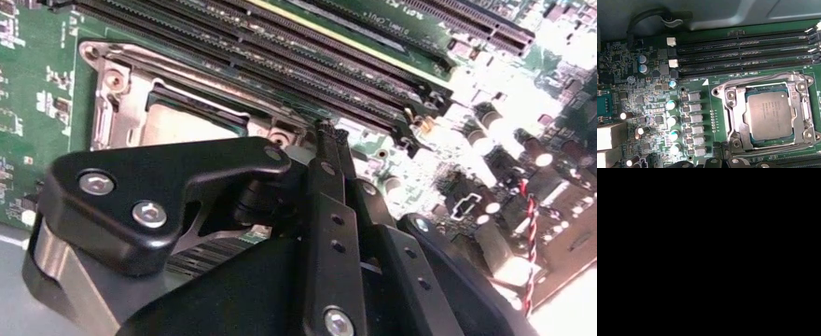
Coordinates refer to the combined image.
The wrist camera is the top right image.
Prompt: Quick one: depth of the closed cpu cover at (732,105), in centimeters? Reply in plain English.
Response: Close to 16.3 cm.

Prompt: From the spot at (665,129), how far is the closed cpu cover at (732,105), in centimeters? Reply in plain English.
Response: Around 6.9 cm, point to point.

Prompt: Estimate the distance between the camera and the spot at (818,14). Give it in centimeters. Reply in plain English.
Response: 16.8 cm or so.

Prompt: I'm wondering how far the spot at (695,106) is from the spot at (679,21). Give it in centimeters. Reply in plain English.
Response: The distance is about 7.8 cm.

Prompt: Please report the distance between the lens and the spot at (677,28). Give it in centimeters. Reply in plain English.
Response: About 16.5 cm.

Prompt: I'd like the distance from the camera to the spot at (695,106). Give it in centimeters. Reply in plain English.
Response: The camera is 16.0 cm from the spot at (695,106).

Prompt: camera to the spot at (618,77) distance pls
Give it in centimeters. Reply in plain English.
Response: Around 16.8 cm.

